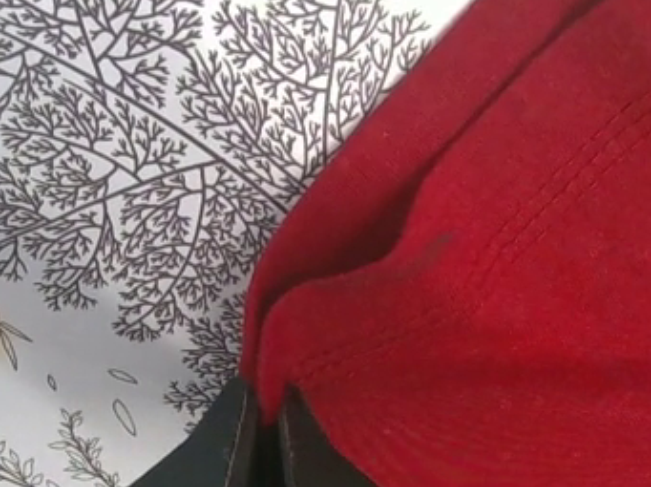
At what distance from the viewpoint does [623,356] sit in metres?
0.145

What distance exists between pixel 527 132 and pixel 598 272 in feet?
0.096

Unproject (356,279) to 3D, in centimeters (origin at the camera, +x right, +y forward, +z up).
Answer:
(0.5, 13.8, -0.7)

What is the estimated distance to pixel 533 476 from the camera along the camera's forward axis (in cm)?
15.5

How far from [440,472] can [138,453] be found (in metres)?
0.063

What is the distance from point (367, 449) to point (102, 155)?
0.076m

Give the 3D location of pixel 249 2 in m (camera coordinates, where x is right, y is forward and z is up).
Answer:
(-0.013, 0.124, 0.039)

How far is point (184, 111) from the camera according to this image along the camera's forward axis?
0.129m

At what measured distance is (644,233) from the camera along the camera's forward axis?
139 mm

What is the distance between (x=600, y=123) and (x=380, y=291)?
1.84 inches

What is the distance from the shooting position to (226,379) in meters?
0.147

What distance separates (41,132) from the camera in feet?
0.420

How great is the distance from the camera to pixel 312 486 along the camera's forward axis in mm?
90

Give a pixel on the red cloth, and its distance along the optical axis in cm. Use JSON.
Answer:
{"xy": [590, 268], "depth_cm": 14.0}

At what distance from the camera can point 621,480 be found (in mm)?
158
